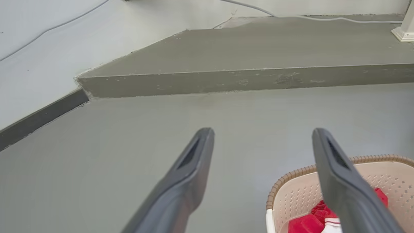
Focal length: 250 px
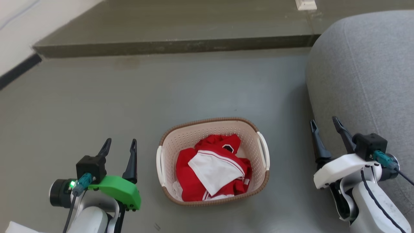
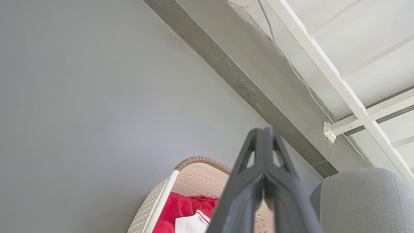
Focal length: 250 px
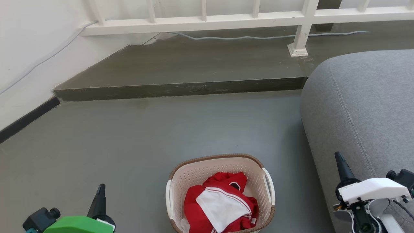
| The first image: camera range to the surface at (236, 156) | 587 mm |
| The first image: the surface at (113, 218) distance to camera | 530 mm |
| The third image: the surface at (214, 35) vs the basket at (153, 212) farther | the surface at (214, 35) |
